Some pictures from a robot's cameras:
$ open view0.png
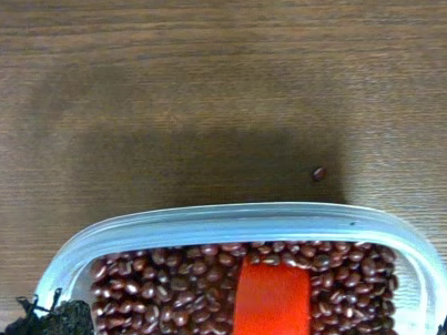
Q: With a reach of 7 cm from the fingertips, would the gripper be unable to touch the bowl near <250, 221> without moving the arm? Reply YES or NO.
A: NO.
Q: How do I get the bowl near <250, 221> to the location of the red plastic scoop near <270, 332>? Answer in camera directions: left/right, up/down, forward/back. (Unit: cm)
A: 0.7 cm right, 4.6 cm down, 1.7 cm forward.
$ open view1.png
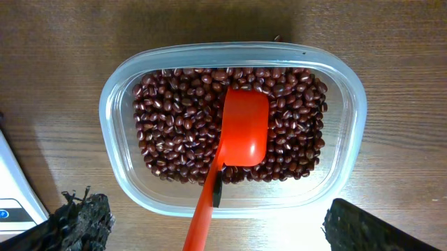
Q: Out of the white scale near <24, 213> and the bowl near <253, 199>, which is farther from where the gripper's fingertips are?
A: The white scale.
